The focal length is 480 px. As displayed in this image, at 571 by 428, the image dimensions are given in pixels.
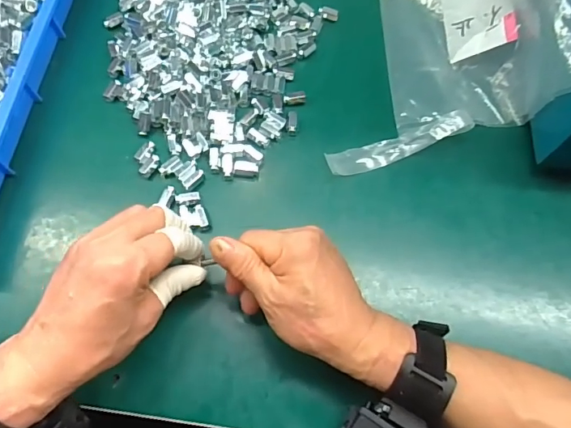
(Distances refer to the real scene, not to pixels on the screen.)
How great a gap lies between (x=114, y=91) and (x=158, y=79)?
4.5 cm

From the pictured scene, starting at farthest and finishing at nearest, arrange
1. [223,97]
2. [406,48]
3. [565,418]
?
1. [406,48]
2. [223,97]
3. [565,418]

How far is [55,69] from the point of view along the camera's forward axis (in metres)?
0.476

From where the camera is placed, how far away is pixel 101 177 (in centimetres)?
43.6

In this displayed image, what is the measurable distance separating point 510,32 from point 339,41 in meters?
0.167

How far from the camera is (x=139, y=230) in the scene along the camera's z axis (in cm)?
32.8

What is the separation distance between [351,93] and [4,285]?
36.6 centimetres

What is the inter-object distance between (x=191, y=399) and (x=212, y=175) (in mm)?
187

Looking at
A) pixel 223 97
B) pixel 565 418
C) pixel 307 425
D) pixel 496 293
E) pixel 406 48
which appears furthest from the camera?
pixel 406 48

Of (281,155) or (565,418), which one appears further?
(281,155)

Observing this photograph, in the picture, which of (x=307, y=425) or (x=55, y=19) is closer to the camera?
(x=307, y=425)

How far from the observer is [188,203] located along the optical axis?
42.2 centimetres

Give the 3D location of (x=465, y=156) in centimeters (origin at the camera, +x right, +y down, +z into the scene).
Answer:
(17.2, -5.6, 45.6)

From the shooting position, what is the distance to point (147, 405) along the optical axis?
14.49 inches

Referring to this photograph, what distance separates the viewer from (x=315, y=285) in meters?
0.329

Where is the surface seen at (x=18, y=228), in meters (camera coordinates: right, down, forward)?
(-0.236, 0.012, 0.419)

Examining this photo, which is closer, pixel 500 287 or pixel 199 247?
pixel 199 247

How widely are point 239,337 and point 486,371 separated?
7.12 inches

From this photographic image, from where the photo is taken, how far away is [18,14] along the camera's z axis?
0.441 metres

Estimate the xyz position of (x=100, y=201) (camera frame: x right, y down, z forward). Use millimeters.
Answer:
(-167, -12, 429)

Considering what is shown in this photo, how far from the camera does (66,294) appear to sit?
305 millimetres

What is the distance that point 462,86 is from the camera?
485 mm

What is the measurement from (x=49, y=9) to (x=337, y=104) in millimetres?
300
